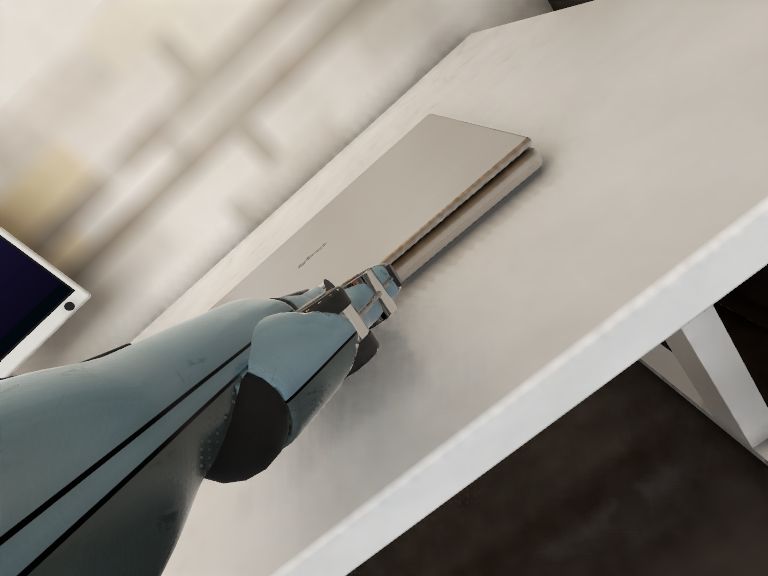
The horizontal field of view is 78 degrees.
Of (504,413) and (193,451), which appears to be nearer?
(193,451)

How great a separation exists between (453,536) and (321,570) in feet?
3.102

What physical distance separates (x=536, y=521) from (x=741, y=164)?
36.01 inches

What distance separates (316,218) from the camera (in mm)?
478

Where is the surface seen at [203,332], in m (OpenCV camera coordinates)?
(-0.040, 0.010, 0.105)

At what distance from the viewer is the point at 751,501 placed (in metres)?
0.726

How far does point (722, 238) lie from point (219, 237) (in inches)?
31.33

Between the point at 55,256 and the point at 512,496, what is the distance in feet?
3.237

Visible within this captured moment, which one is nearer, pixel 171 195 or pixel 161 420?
pixel 161 420

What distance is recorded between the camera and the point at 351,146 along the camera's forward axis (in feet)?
2.533

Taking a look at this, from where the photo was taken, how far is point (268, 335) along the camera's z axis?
11.8 centimetres

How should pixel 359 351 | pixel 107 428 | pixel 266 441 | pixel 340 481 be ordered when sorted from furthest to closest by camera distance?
pixel 340 481, pixel 359 351, pixel 266 441, pixel 107 428

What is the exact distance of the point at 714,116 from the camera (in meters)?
0.211

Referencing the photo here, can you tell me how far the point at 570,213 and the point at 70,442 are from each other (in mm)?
224

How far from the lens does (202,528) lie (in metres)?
0.255

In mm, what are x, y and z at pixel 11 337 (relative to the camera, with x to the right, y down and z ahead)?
(-515, 68, 653)

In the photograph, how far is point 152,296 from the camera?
86.4cm

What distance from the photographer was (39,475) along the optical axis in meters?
0.055

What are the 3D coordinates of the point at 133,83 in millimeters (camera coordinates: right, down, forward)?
(-385, -314, 726)

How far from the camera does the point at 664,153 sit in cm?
21.6

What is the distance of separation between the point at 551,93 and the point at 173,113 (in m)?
0.621

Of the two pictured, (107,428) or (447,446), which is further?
(447,446)

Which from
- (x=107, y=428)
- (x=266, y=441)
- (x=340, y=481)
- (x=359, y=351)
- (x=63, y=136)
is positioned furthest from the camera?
(x=63, y=136)
